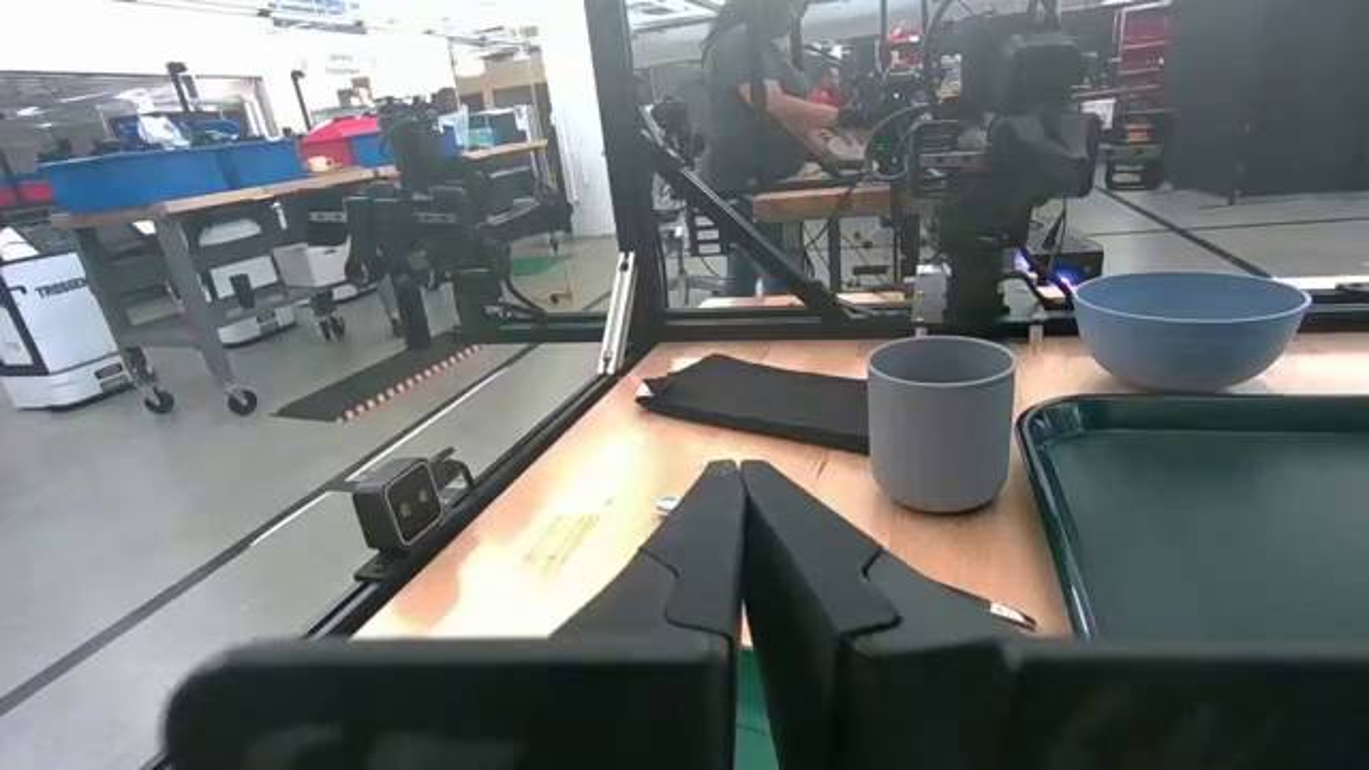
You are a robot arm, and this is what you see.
(1) Could you tell me whether the blue bin seen at (125, 180) would fit into a gap 0.08 m wide? Return a boolean.
Solution: False
(2) So how far away from us is the grey mug in this picture? Roughly is fine.
Solution: Approx. 0.4 m
(3) What's the span of the grey mug along its longest direction? Roughly is fine.
Solution: Approx. 0.1 m
